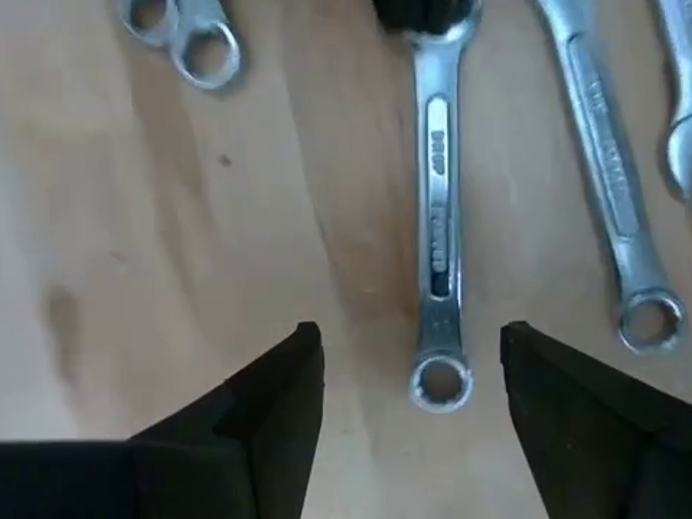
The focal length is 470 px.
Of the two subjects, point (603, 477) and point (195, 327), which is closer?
point (603, 477)

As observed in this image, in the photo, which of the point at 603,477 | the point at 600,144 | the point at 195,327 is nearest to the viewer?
the point at 603,477

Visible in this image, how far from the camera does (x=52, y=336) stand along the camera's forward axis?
141 millimetres

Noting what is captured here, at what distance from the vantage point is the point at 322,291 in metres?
0.126

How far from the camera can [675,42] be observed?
10.5cm

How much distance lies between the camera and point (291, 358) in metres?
0.083

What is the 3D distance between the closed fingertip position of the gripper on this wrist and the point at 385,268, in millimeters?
22

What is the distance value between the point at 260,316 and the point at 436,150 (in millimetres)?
64

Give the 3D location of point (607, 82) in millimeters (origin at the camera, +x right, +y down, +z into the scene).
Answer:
(63, -43, 109)

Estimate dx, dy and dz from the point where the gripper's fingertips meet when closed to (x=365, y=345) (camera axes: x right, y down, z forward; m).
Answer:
(-0.011, 0.004, 0.016)

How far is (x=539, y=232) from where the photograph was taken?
115mm

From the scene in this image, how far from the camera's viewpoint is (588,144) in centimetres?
11.0

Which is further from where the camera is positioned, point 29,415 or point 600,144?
point 29,415

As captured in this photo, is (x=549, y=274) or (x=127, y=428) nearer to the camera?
(x=549, y=274)

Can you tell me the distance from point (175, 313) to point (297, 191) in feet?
0.162

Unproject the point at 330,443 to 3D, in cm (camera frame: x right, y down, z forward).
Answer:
(-0.4, 5.1, 12.8)

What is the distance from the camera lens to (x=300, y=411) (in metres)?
0.081

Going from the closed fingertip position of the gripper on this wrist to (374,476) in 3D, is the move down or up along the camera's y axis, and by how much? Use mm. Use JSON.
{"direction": "down", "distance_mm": 40}

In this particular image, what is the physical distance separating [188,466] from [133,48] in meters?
0.123

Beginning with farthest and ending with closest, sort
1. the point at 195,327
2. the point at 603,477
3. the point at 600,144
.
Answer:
the point at 195,327 → the point at 600,144 → the point at 603,477

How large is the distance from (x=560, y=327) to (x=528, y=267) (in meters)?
0.017

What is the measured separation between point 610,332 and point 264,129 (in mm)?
104

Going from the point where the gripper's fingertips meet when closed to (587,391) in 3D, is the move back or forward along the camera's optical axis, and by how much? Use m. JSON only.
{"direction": "back", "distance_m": 0.040}

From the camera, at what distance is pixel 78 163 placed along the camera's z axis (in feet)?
0.444

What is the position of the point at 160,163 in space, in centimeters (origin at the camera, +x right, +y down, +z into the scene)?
(-5.1, -2.6, 13.1)

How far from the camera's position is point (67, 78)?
0.134 metres

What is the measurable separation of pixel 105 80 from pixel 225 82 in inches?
1.38
